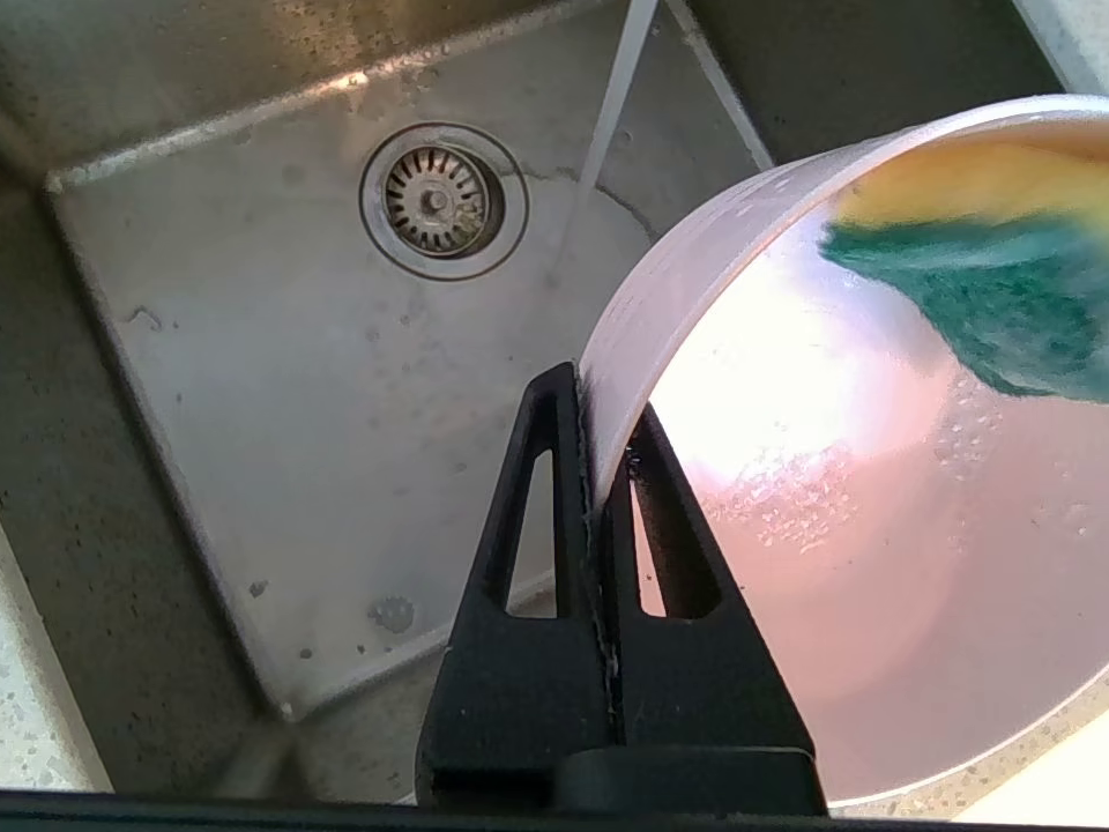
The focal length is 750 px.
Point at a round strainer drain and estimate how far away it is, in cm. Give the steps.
Location: (444, 200)
Endpoints: (359, 201), (527, 201)
Span in the image = 527 − 359 = 168 px
Real span ≈ 11.7 cm
Depth = focal length × real span / span in the image = 750 × 11.7 / 168 = 52.2 cm
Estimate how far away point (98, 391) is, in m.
0.422
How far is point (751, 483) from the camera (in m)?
0.176
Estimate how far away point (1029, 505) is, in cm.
16.4
